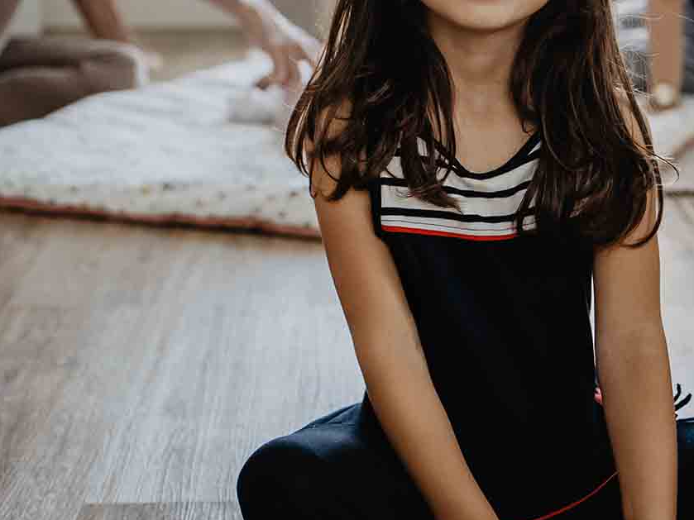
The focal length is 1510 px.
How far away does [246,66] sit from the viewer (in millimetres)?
3658

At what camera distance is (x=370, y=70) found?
1.20 metres

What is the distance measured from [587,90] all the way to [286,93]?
1534mm

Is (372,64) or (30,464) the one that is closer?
(372,64)

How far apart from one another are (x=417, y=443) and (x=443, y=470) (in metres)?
0.03

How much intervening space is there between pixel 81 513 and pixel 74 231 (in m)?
1.06

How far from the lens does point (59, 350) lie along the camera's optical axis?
1842 millimetres

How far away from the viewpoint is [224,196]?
94.4 inches

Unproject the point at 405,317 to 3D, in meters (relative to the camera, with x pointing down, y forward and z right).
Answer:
(0.05, 1.18, 0.05)

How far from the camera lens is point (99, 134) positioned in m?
2.78

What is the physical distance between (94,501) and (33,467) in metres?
0.11

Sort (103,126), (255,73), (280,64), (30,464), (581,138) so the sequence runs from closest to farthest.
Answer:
(581,138) < (30,464) < (280,64) < (103,126) < (255,73)

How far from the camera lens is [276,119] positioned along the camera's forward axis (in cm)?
291

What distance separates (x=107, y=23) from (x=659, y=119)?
136 cm

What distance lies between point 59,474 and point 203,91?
1.85 metres

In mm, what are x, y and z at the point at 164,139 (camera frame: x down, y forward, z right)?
(-221, 2779, -332)

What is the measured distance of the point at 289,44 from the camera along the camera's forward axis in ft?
7.92

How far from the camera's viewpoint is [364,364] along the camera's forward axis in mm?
1175

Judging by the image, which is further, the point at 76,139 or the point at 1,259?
the point at 76,139

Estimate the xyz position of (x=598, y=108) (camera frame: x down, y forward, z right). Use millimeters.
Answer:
(-121, 1192, 201)

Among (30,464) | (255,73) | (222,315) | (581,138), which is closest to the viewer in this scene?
(581,138)

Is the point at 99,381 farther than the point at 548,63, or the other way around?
the point at 99,381

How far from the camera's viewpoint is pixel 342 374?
68.2 inches
